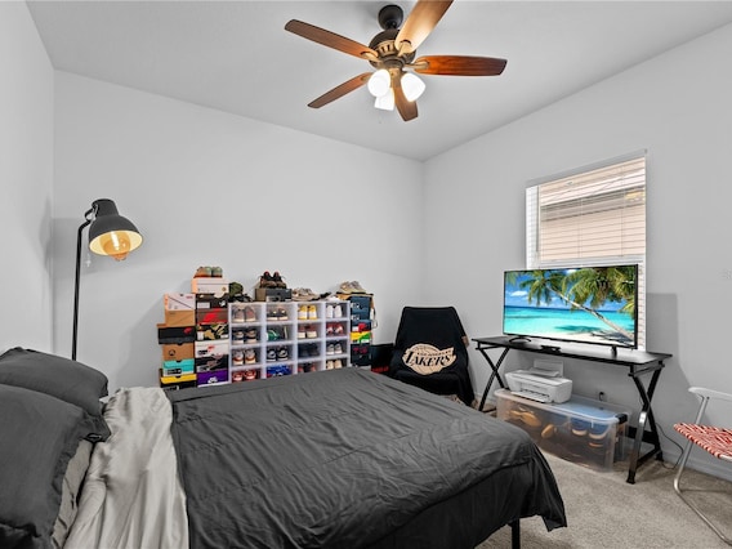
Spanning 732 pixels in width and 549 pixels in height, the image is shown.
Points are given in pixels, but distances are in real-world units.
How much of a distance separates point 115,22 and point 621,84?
3460 mm

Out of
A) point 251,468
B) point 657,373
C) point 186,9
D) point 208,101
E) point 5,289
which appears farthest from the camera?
point 208,101

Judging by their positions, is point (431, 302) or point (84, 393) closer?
point (84, 393)

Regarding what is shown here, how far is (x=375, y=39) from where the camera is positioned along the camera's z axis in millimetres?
1992

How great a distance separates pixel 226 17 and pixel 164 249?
176cm

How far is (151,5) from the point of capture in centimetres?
201

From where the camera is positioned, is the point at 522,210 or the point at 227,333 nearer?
the point at 227,333

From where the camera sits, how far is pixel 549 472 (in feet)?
5.06

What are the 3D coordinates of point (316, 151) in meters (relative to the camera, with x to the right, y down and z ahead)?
(-0.52, -1.28, 3.73)

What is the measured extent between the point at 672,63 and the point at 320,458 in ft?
10.8

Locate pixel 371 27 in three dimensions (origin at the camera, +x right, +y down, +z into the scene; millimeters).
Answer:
(31, -1499, 2197)

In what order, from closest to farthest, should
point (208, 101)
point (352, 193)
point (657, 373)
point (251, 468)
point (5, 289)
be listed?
point (251, 468)
point (5, 289)
point (657, 373)
point (208, 101)
point (352, 193)

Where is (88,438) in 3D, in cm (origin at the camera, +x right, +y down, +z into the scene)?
(-96, 57, 122)

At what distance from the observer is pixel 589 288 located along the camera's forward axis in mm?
2615

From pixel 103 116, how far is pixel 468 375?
150 inches

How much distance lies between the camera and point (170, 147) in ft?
9.79

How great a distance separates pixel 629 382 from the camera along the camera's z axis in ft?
8.85

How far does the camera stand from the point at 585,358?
249cm

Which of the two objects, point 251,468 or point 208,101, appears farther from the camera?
point 208,101

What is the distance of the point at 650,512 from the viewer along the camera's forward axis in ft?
6.40

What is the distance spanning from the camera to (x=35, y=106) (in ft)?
7.02

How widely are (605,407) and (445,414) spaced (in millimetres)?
1735

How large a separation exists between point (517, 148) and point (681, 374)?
2206 mm
